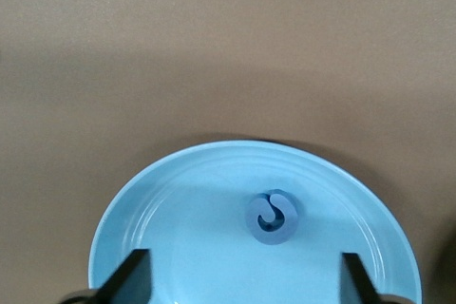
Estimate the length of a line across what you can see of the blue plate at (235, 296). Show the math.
True size ≈ 18.0 cm
Edges: (91, 249), (410, 249)
Apparent size = 410 − 91 = 319 px
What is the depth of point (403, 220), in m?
0.22
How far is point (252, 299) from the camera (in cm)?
23.8
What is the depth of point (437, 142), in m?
0.21
